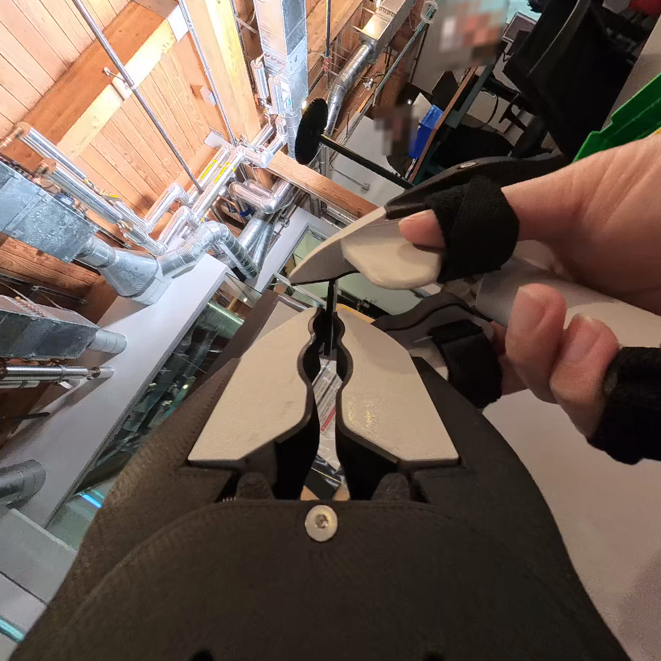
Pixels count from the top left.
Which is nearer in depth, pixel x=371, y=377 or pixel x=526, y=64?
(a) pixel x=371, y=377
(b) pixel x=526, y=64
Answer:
a
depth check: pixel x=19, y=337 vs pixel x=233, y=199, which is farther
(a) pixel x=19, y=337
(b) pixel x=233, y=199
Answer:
b
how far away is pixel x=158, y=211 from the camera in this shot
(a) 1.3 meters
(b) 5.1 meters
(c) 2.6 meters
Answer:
c
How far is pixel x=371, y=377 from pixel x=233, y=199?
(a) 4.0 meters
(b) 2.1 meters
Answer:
a
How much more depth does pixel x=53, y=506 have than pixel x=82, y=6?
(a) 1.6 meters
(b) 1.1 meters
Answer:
b
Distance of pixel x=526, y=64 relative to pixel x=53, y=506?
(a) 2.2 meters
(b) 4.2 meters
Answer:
b
